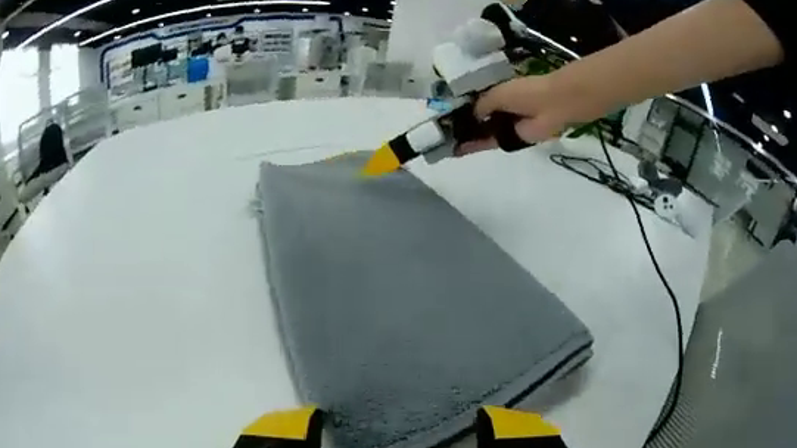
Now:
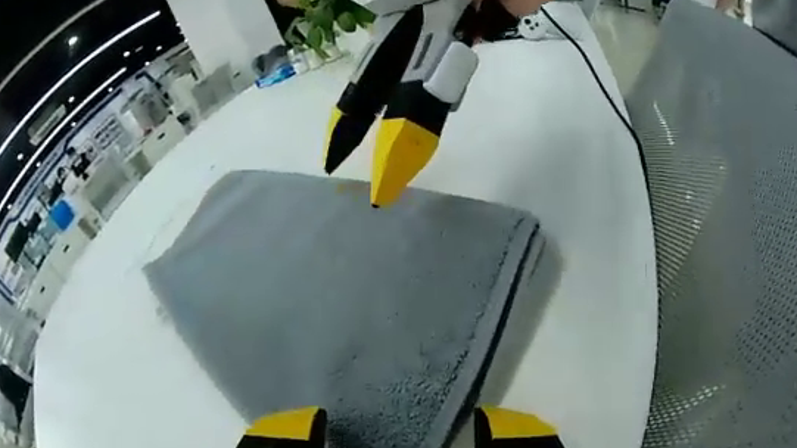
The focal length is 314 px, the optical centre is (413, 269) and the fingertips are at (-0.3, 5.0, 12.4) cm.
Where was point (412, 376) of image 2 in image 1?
[450, 384]
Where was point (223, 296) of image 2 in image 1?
[324, 235]
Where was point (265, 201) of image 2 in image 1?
[393, 192]
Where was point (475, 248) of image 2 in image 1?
[537, 330]
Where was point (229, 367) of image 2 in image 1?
[296, 295]
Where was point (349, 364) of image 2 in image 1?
[399, 347]
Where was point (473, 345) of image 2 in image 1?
[505, 388]
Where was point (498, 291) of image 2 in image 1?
[540, 366]
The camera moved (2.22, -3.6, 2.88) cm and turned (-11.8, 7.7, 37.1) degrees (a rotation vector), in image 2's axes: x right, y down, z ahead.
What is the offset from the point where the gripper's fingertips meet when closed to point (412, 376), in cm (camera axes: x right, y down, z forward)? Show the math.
Match in image 1: (450, 384)
Lens distortion: small
With the camera's turn undone = (450, 384) rotated by (11.8, -7.7, -37.1) degrees = (448, 288)
Parallax in y = 288 - 376 = -88 px
Pixels from centre = 288 - 269 = 19 px
Depth = (focal length · move down - pixels from centre · move ahead) / parallax = (314 · (-3.6) - 19 · 2.88) / (-88) = (-1130.4 - 54.72) / (-88) = -1185.12 / (-88) = 13.5 cm
Right of the camera ≈ 0.0 cm
Down from the camera ≈ 4.8 cm
Offset = (right, down, depth) - fingertips = (0.0, 4.8, 13.5) - (-0.3, 5.0, 12.4) = (0.3, -0.2, 1.1) cm
Would the fingertips close on that exact spot? maybe
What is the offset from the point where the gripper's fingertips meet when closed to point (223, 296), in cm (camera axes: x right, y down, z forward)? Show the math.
Match in image 1: (324, 235)
Lens distortion: too large to triangulate
Depth by eye ≈ 20.8 cm
Right of the camera ≈ -14.5 cm
Down from the camera ≈ 2.1 cm
Offset = (right, down, depth) - fingertips = (-14.5, 2.1, 20.8) - (-0.3, 5.0, 12.4) = (-14.2, -2.9, 8.4) cm
Would the fingertips close on that exact spot? no
